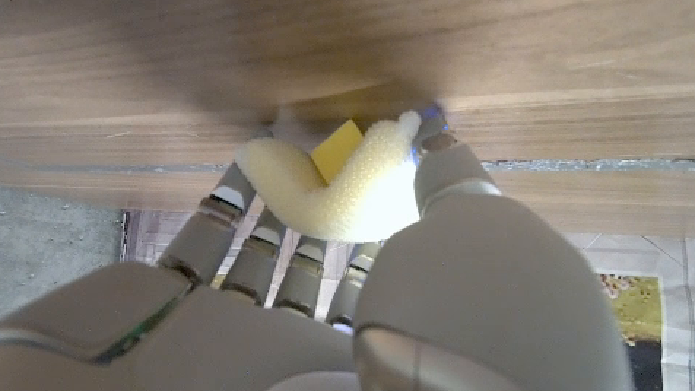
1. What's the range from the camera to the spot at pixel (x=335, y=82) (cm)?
Maybe 12.4 centimetres.
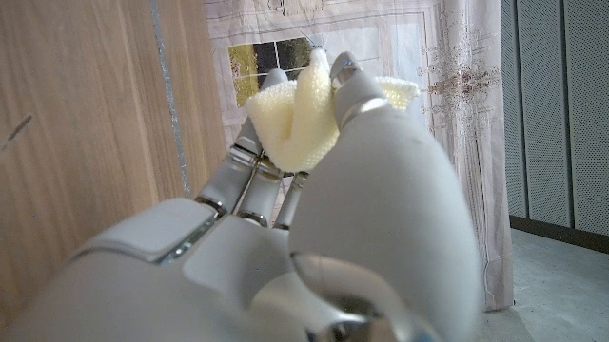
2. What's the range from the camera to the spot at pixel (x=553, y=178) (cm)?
Maybe 112.0 centimetres.
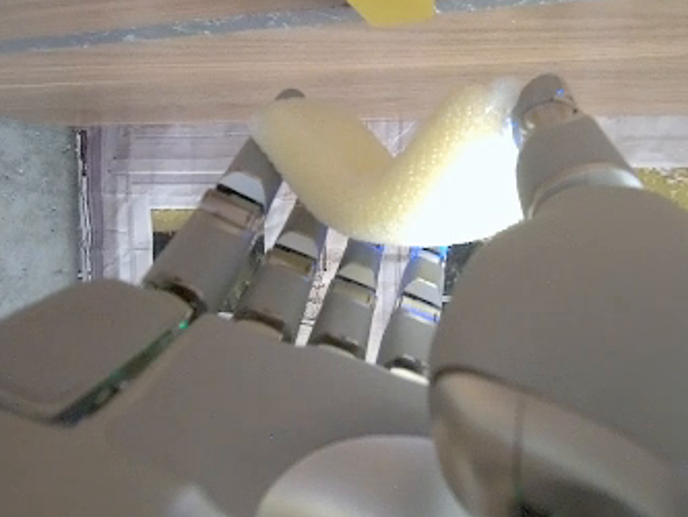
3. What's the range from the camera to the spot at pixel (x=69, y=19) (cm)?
Maybe 26.1 centimetres.
